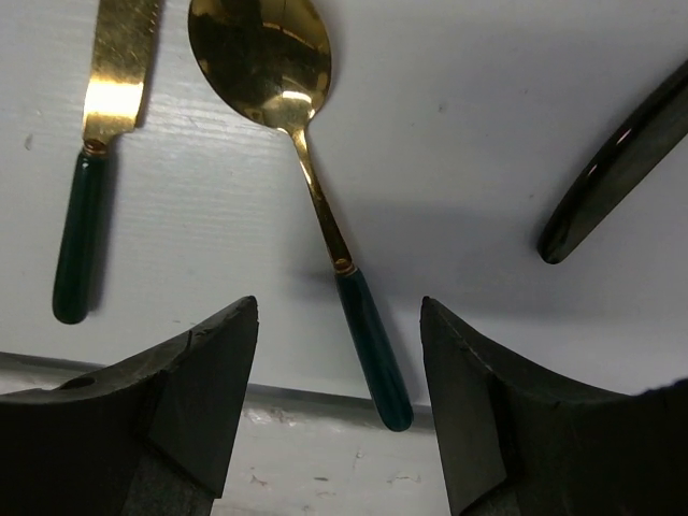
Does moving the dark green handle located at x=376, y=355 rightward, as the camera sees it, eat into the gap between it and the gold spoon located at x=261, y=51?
No

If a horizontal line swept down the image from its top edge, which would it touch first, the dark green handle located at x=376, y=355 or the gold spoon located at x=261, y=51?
The gold spoon

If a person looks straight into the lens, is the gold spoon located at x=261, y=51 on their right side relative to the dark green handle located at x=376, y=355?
Yes

